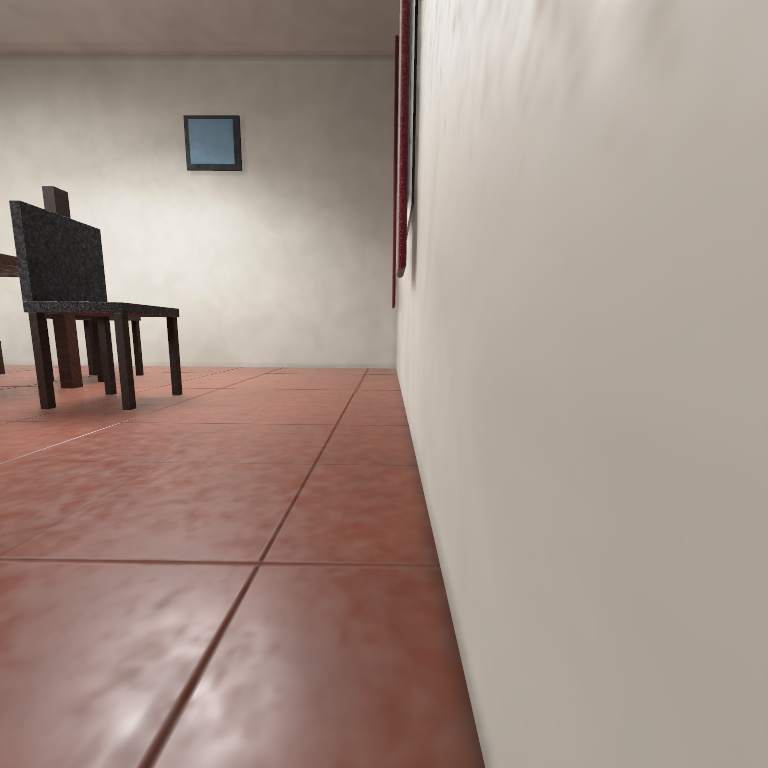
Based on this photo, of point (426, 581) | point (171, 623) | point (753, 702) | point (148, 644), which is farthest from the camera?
point (426, 581)

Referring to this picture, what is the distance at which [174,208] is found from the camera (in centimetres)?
360.2

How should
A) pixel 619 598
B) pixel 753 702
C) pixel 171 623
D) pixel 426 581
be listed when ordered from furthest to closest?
1. pixel 426 581
2. pixel 171 623
3. pixel 619 598
4. pixel 753 702

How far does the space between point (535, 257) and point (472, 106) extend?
28.7 centimetres

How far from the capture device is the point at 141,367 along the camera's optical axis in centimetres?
302.9

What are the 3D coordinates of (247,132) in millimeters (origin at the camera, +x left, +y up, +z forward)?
(1336, 2461, 3493)

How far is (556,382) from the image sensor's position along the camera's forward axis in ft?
0.629

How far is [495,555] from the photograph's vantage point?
0.295 m

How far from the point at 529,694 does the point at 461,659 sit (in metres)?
0.239

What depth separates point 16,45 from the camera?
330.5 cm

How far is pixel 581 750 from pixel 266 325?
391.3 centimetres

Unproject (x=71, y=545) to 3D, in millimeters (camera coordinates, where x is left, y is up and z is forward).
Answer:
(561, -290, 641)

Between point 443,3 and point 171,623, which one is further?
point 443,3

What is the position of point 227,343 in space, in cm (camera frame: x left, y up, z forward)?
(166.2, 43.0, 379.2)

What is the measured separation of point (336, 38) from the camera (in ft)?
10.479

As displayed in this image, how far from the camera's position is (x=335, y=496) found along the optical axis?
2.757 ft

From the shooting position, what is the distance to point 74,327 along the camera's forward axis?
7.689ft

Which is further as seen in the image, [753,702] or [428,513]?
[428,513]

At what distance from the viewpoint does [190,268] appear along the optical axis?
368.5 centimetres

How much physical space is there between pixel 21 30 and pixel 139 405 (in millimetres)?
3973

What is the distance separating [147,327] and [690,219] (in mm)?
4528

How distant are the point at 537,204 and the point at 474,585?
13.68 inches

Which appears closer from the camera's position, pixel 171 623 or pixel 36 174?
pixel 171 623
